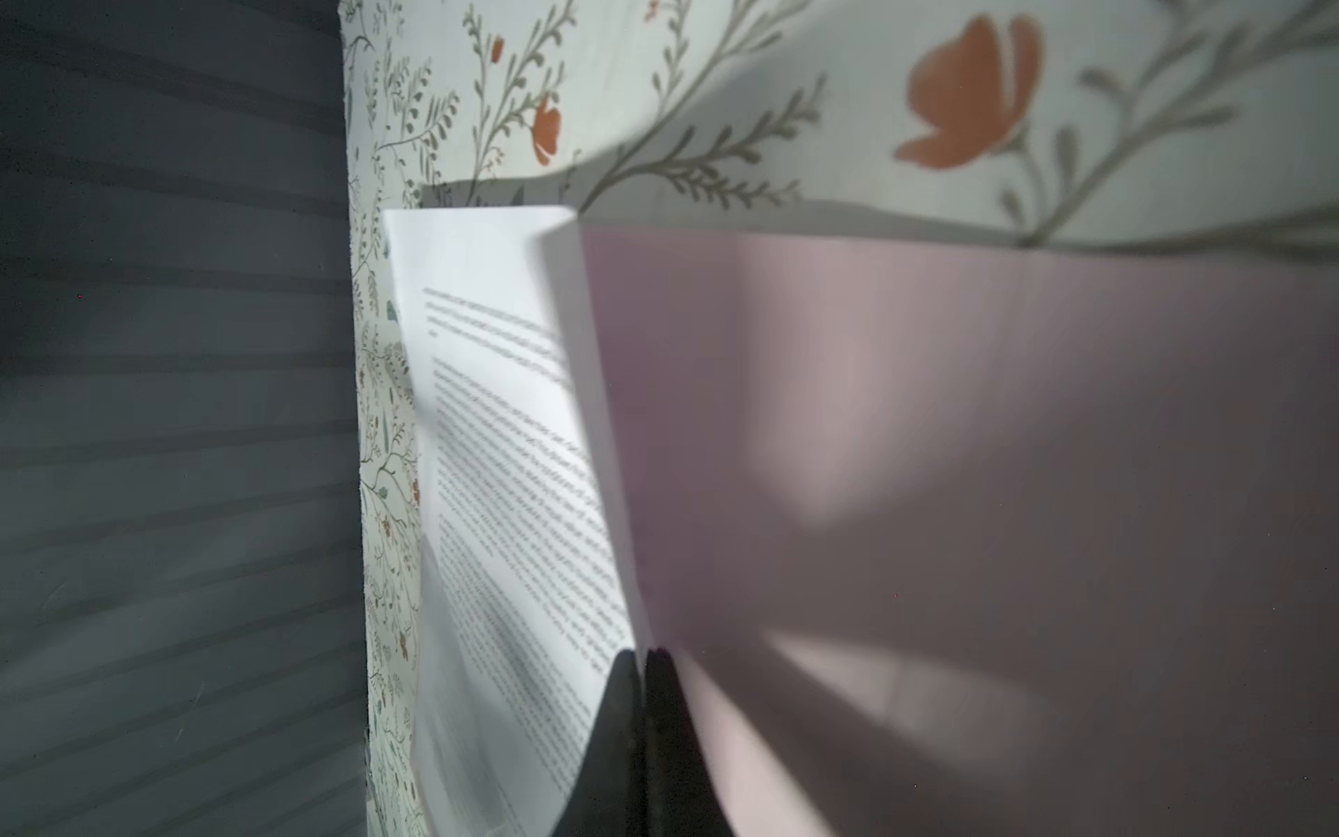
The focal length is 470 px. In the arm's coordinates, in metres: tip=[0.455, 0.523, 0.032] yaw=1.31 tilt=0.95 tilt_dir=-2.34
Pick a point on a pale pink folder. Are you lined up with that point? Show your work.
Pale pink folder: pixel (983, 472)
Spot straight below the gripper: (687, 652)
Gap right in the image ≈ 0.053 m
Gap up in the image ≈ 0.045 m
Image right, in the arm's axes = (cos(yaw), sin(yaw)) = (cos(1.31), sin(1.31)) = (0.258, 0.966)
Image up, in the arm's axes = (-sin(yaw), cos(yaw)) = (-0.966, 0.258)
Move = gap right × image right + gap up × image up = 0.053 × (0.258, 0.966) + 0.045 × (-0.966, 0.258) = (-0.030, 0.063) m
New position = tip + move = (0.455, 0.523) + (-0.030, 0.063) = (0.425, 0.586) m
Length of the move = √((-0.030)² + 0.063²) = 0.070 m
Lined up (within 0.02 m)? 0.070 ≥ 0.02, so no
